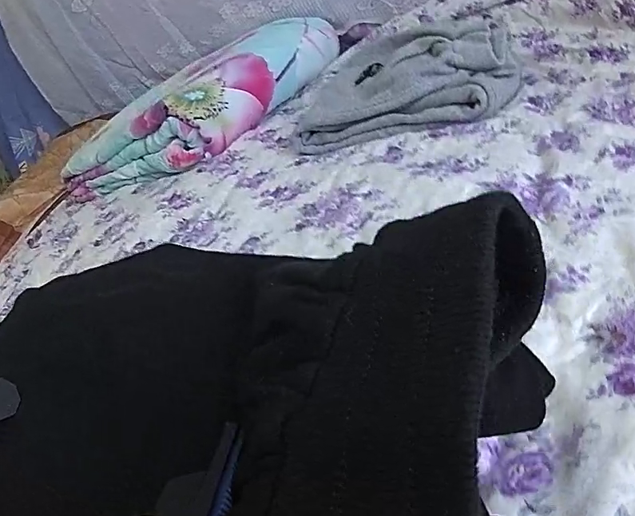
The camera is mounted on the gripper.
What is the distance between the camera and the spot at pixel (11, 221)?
83.4 cm.
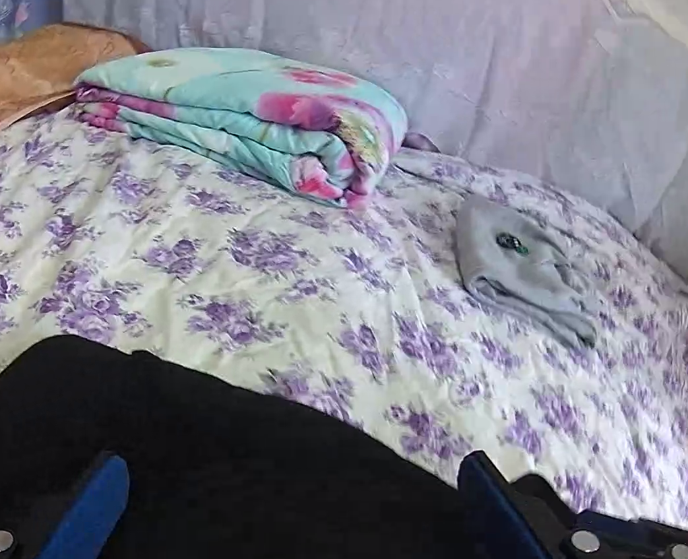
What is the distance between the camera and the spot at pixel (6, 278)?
18.8 cm.
